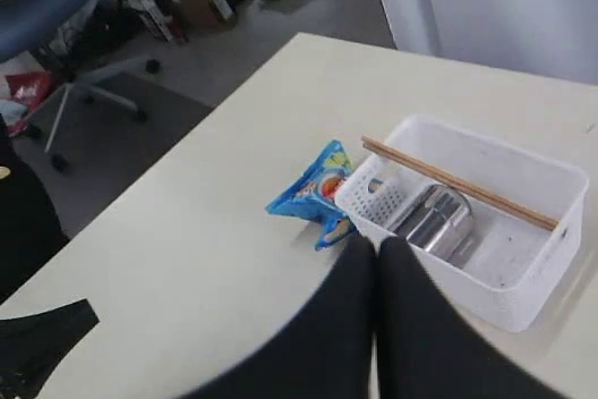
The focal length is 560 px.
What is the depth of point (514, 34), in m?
0.86
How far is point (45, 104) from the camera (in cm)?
298.5
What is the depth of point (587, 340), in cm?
49.1
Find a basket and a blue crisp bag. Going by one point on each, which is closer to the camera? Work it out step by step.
Basket: pixel (502, 277), depth ≈ 55.5 cm
Blue crisp bag: pixel (308, 201), depth ≈ 62.8 cm
Comparison: 55.5 < 62.8
Closer: basket
